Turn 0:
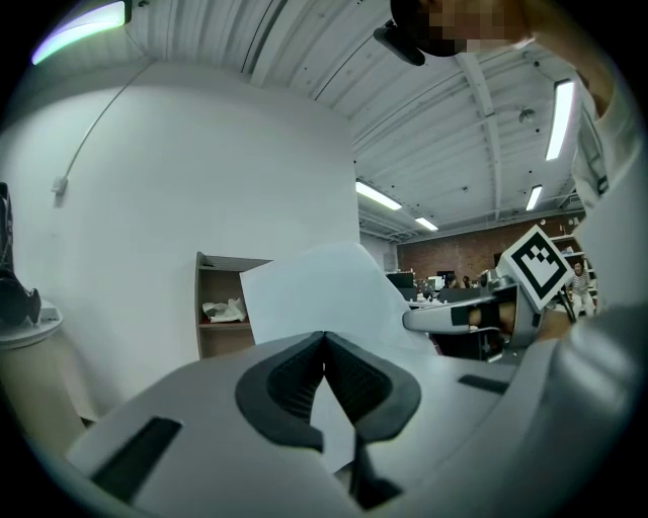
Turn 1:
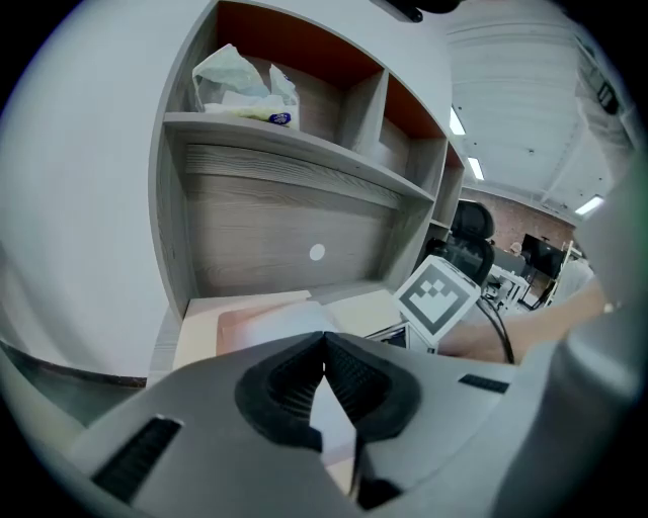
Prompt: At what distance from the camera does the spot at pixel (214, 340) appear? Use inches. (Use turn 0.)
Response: Approximately 22 in

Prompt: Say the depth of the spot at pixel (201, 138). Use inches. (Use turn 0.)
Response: Approximately 23 in

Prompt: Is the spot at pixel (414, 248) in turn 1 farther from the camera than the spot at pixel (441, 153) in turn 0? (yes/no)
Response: No

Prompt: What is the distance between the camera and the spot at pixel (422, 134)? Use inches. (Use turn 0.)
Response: Approximately 54 in

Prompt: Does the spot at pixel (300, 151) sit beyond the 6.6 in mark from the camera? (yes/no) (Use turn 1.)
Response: Yes

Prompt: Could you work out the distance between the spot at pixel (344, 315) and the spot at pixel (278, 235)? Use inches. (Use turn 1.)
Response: Approximately 10 in

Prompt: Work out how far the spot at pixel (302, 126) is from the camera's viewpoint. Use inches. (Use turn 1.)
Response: Approximately 10 in

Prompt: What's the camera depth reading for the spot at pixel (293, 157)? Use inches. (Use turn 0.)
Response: Approximately 35 in

